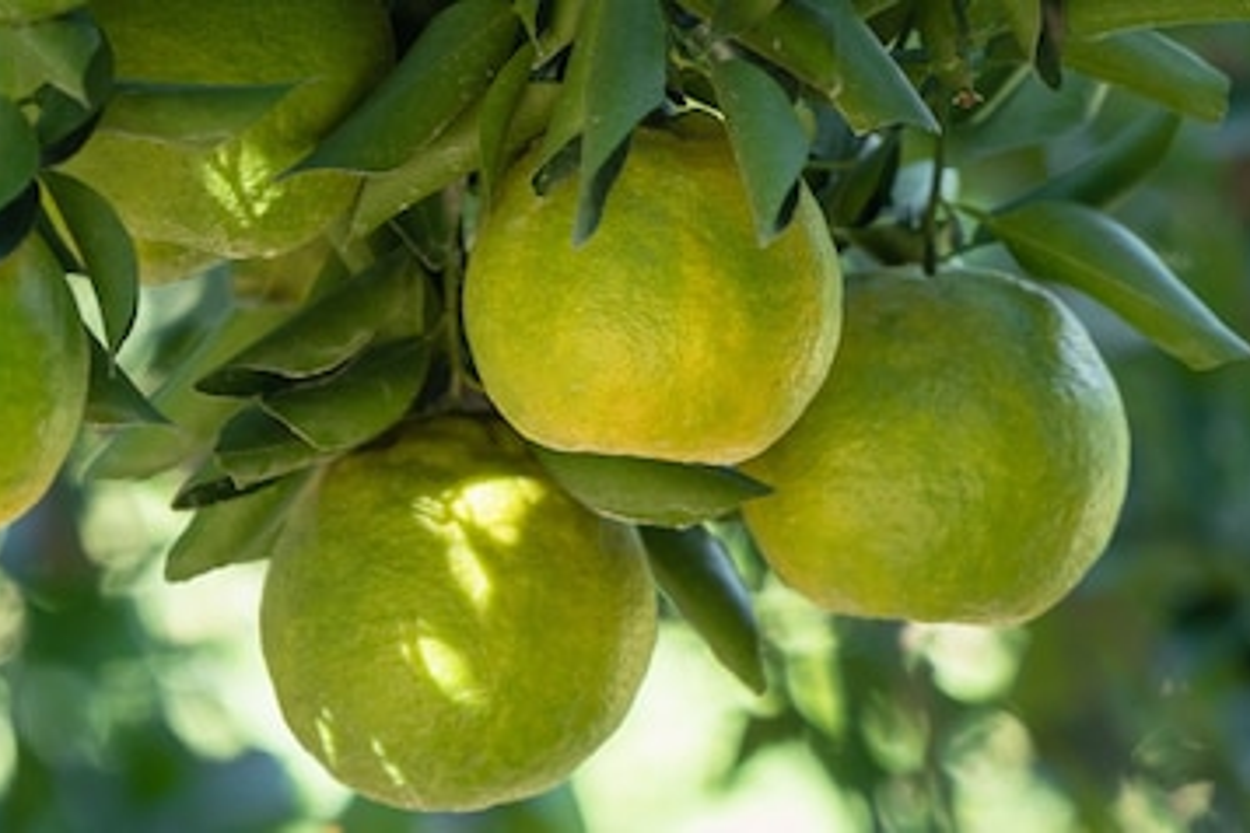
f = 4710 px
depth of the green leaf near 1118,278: 94 centimeters.
